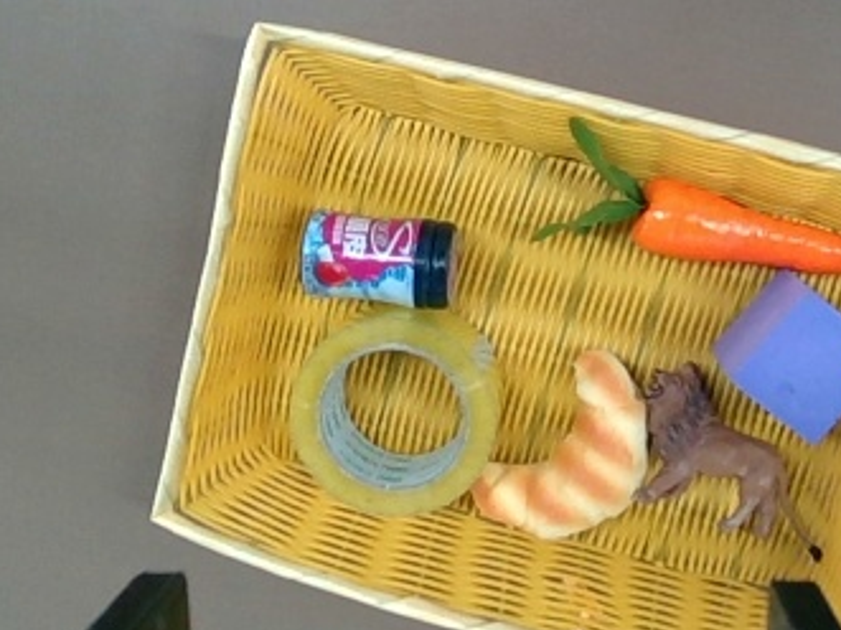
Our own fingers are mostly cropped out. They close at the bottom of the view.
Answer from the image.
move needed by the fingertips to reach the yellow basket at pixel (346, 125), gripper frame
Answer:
Left: 101mm, up: 81mm, forward: 402mm.
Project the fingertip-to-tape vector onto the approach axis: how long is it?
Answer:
366mm.
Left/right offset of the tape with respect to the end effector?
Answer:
Left: 75mm.
